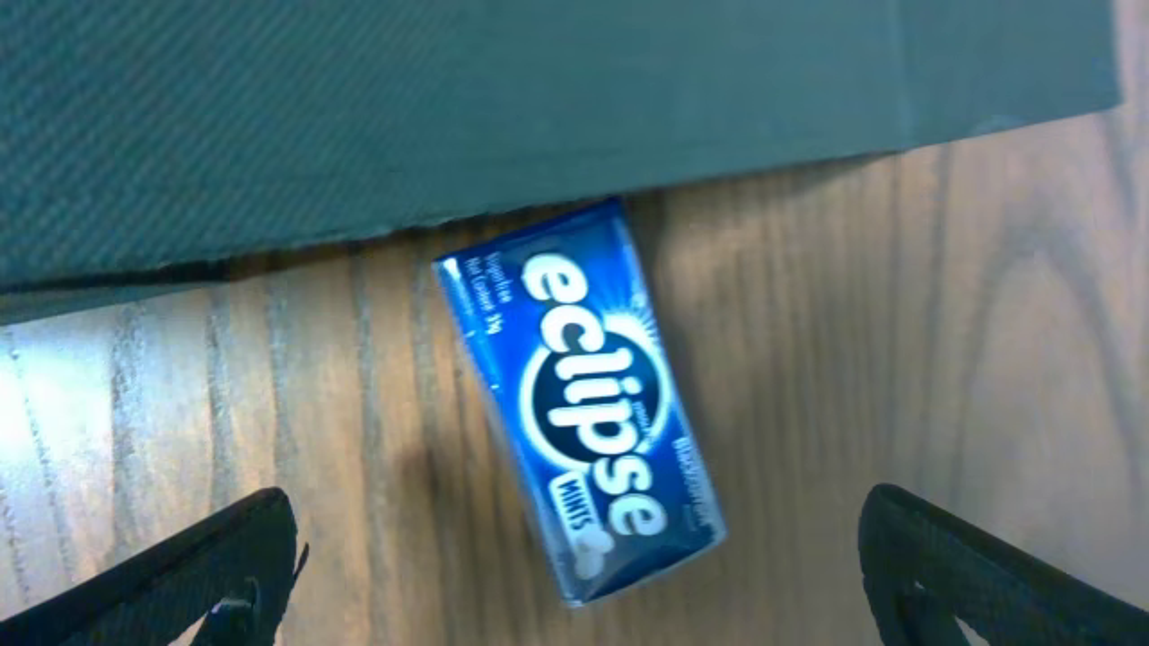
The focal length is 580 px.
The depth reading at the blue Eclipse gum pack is four inches.
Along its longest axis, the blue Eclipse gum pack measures three inches.
